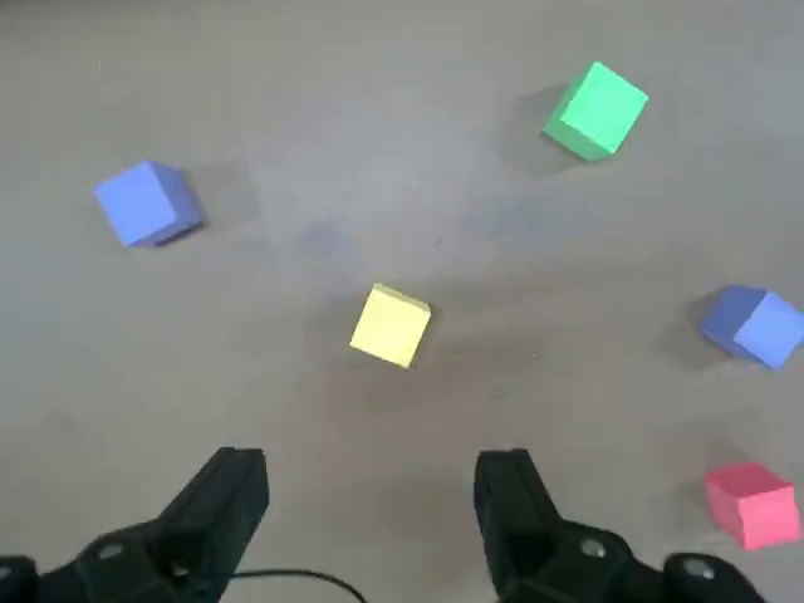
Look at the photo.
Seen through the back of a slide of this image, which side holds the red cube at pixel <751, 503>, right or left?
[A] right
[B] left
[B] left
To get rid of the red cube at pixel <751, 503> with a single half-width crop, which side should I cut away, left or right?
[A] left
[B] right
[B] right
